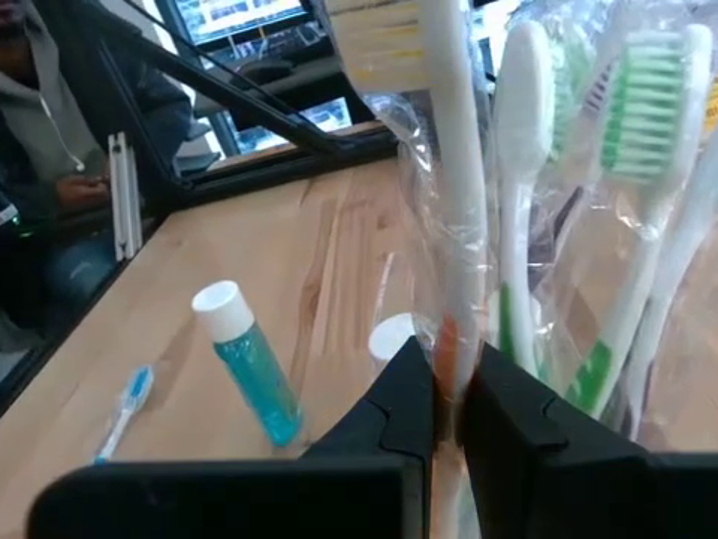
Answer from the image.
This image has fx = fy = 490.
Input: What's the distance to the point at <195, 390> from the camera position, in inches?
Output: About 12.5 in.
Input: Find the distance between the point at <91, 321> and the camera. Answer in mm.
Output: About 439 mm.
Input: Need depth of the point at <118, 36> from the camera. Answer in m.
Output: About 0.529 m.
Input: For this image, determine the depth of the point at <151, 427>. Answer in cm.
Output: About 29.9 cm.
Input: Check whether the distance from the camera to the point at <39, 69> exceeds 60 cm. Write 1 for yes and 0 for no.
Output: 1
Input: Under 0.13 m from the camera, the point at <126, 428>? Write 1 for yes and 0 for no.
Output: 0
